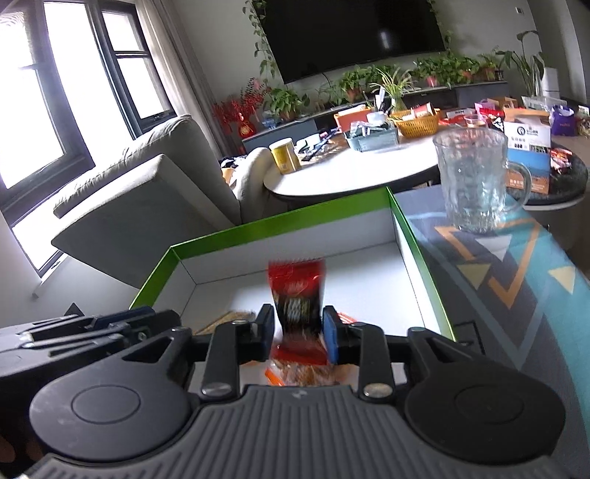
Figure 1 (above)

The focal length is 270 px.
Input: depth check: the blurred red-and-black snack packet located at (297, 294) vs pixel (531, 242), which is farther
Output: pixel (531, 242)
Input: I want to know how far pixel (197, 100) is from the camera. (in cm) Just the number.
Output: 208.4
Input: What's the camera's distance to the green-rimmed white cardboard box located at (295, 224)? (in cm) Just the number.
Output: 29.2
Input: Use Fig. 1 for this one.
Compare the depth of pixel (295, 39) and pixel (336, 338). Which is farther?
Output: pixel (295, 39)
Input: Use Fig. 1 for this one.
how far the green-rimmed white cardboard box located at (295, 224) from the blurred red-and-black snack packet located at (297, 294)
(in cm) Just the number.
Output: 16.2
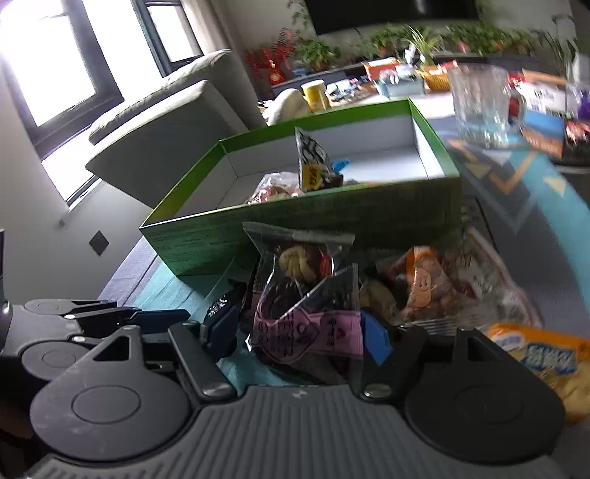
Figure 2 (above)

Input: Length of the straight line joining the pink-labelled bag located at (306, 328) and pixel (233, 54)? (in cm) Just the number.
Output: 73.8
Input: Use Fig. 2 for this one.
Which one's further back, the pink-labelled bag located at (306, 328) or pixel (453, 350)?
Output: pink-labelled bag located at (306, 328)
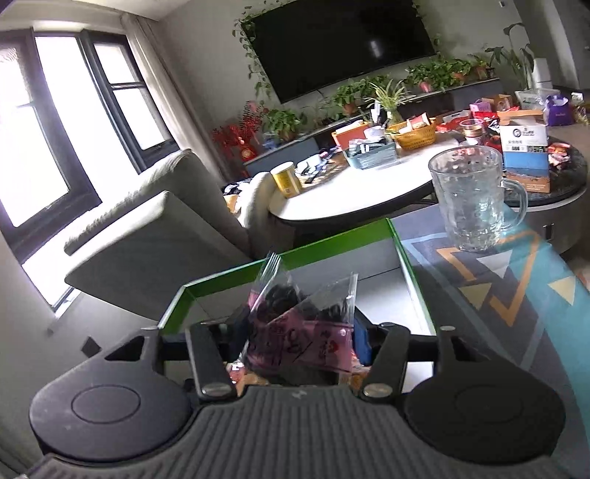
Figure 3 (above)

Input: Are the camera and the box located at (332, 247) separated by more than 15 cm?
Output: yes
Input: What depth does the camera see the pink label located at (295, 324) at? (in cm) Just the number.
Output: 12.0
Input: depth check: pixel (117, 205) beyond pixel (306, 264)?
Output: yes
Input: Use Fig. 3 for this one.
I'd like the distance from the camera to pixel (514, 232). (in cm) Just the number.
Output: 24.7
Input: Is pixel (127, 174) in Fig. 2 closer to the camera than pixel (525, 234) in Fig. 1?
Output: no
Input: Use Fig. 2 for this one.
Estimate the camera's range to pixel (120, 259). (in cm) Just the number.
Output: 111.2
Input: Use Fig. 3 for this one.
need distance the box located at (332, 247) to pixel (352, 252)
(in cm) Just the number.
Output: 2.3
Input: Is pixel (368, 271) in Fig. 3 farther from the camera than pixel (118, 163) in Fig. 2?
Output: no
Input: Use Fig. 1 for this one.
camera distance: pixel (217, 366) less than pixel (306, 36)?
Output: yes
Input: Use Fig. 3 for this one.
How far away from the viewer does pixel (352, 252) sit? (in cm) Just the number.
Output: 29.3
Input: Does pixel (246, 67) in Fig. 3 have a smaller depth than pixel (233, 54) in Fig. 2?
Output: no
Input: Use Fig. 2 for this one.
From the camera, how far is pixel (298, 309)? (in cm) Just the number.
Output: 12.9
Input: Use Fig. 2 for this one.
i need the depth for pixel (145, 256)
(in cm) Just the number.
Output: 33.3
